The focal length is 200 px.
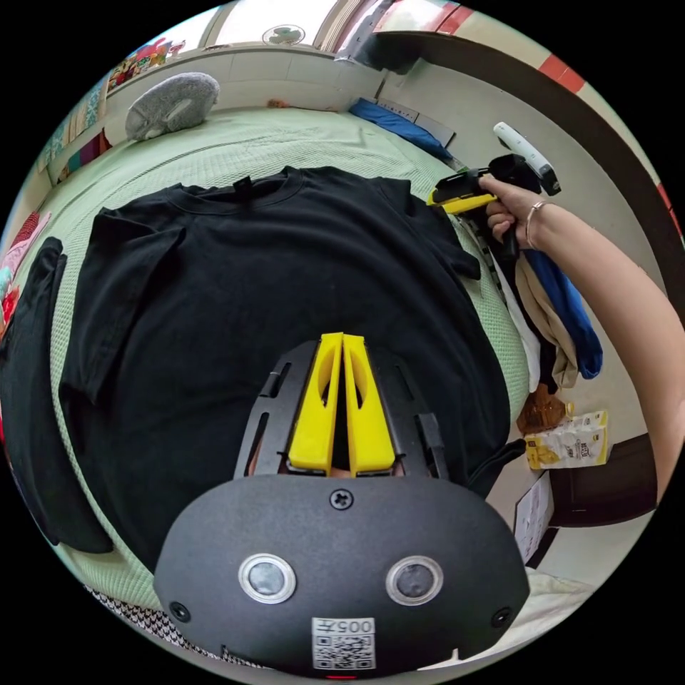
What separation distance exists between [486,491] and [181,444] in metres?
0.401

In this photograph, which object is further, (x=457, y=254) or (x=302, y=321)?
(x=457, y=254)

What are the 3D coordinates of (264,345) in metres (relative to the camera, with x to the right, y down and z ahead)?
(-0.079, -0.001, 0.186)

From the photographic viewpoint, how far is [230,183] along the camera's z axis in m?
0.243

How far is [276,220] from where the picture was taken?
23.5cm

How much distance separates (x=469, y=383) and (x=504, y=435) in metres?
0.126

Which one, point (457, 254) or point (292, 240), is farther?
point (457, 254)

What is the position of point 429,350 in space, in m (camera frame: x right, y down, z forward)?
(0.103, 0.005, 0.229)

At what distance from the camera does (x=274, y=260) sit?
0.218m

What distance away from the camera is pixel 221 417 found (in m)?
0.154

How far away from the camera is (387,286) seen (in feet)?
0.805

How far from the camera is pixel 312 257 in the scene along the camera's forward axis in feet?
0.761

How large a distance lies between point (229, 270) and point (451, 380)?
0.959ft

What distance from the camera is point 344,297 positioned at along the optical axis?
0.745ft

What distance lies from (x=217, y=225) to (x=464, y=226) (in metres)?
0.515

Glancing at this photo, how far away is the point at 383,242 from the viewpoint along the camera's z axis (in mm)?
264

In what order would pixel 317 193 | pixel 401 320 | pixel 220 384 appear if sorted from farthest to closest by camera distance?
pixel 317 193 → pixel 401 320 → pixel 220 384

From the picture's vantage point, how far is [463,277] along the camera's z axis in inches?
12.14

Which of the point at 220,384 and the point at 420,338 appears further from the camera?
the point at 420,338

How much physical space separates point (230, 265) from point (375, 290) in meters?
0.179

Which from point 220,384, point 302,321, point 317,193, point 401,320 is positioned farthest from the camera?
point 317,193

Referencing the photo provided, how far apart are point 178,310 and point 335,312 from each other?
0.570ft

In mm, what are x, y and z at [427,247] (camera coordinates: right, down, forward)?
(127, -152, 269)
